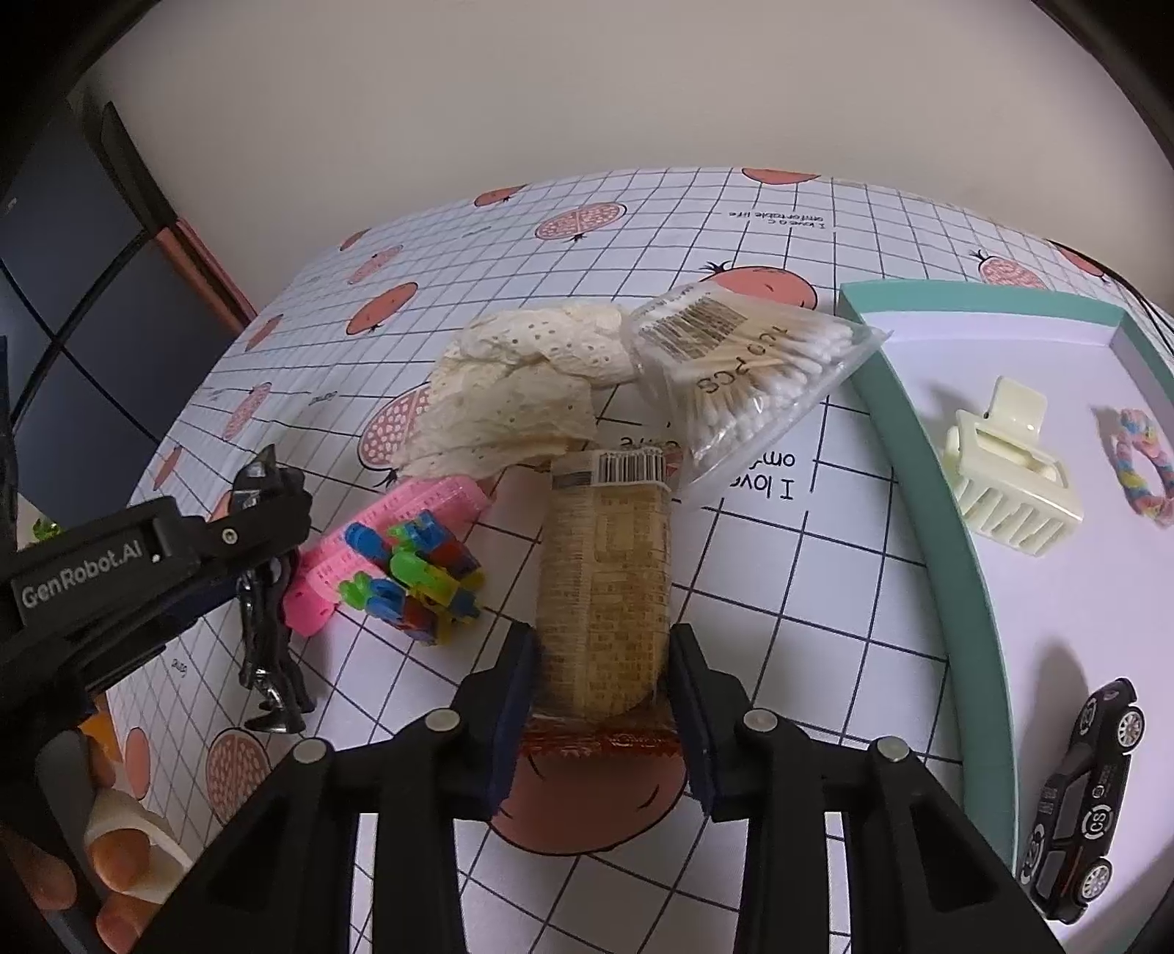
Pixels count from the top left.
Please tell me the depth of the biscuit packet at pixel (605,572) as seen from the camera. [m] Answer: The depth is 0.120m.
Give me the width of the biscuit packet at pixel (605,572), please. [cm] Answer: It measures about 3.6cm.
